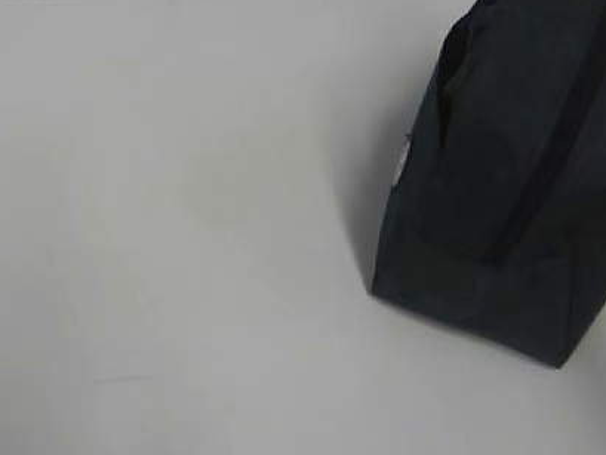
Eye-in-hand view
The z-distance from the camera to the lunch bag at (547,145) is 14.3 inches.
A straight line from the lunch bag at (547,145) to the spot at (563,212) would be 1.5 inches long.
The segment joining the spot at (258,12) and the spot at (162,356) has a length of 13.7 inches.
